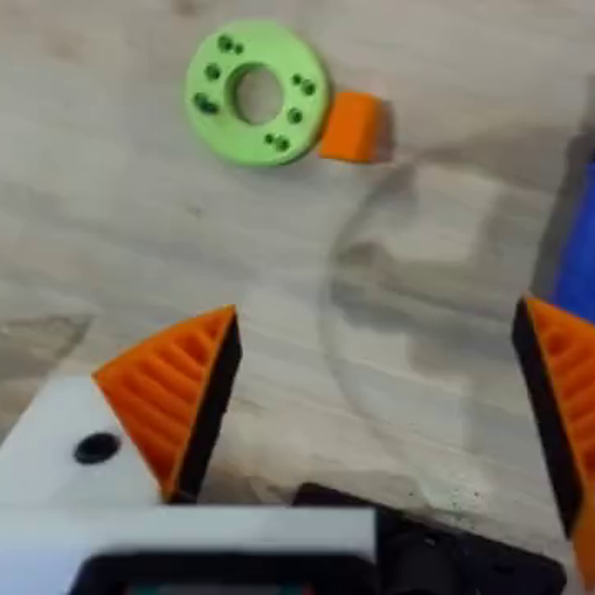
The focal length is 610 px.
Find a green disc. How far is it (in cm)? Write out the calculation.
Position in the image: (250, 43)
Edge pixels: (184, 93), (328, 93)
Size in the image = 328 - 184 = 144 px
True size ≈ 9.0 cm
Distance = focal length * true size / size in the image = 610 * 9.0 / 144 = 38.1 cm
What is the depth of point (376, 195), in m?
0.395
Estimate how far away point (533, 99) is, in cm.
37.5
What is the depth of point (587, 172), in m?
0.377
